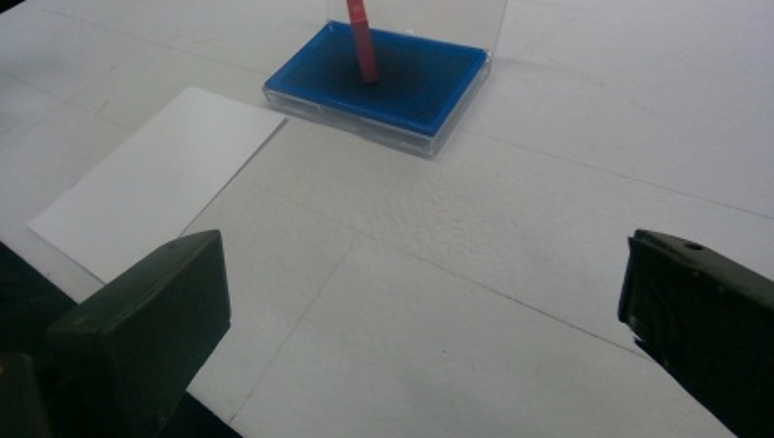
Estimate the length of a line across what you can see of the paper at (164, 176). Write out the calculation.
Actual size ≈ 14.7 cm
Edge pixels: (72, 256), (248, 106)
Size in the image = √((248 - 72)² + (256 - 106)²) = 231 px
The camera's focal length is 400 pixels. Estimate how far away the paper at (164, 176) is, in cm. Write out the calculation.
Distance = focal length · actual size / size in the image = 400 · 14.7 / 231 = 25.5 cm
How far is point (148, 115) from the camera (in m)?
0.305
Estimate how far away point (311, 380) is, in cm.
17.4
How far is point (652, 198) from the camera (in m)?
0.202
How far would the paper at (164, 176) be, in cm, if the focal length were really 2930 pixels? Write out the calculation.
Distance = focal length · actual size / size in the image = 2930 · 14.7 / 231 = 186.5 cm
